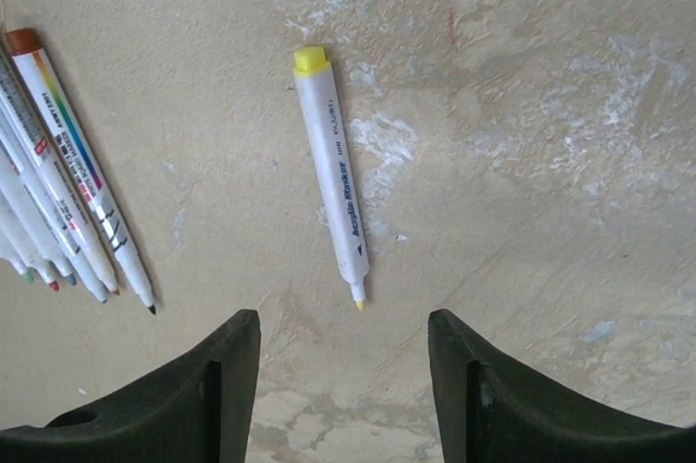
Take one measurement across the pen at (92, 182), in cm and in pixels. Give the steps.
Real span ≈ 13.0 cm
Edges: (16, 30), (155, 307)
Apparent span = √((155 − 16)² + (307 − 30)²) = 310 px
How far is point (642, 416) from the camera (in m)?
0.246
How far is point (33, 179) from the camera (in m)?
0.219
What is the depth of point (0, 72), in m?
0.193
